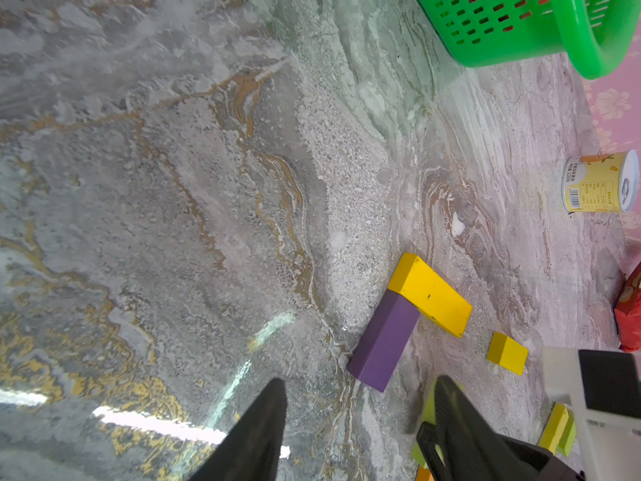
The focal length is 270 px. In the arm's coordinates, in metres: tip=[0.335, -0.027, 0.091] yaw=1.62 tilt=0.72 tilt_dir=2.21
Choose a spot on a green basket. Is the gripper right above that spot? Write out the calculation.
Green basket: at (520, 28)
Spot straight below the gripper: (282, 317)
Offset right in the image ≈ 0.132 m
Offset up in the image ≈ 0.163 m
Image right, in the arm's axes = (cos(yaw), sin(yaw)) = (cos(1.62), sin(1.62)) = (-0.049, 0.999)
Image up, in the arm's axes = (-sin(yaw), cos(yaw)) = (-0.999, -0.049)
Move = offset right · image right + offset up · image up = 0.132 · (-0.049, 0.999) + 0.163 · (-0.999, -0.049) = (-0.169, 0.124) m
Goal = tip + move = (0.335, -0.027) + (-0.169, 0.124) = (0.166, 0.097) m
Length of the move = √((-0.169)² + 0.124²) = 0.210 m
Lined up (within 0.02 m)? 0.210 ≥ 0.02, so no
